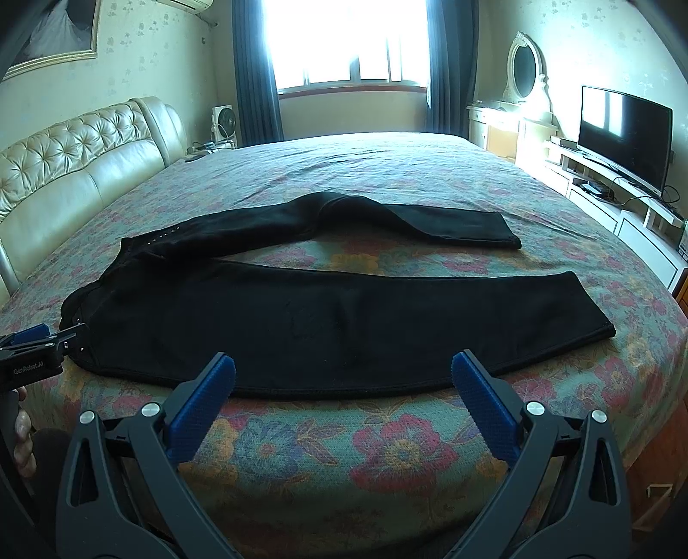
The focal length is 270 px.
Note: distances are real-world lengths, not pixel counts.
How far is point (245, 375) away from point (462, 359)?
7.9 inches
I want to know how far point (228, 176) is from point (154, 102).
52.6 inches
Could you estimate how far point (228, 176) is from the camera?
34.8 inches
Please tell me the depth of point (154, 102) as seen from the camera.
47.4 inches
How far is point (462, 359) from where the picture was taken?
4.0 inches
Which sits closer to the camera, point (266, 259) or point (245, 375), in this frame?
point (245, 375)
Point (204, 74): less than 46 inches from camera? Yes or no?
no
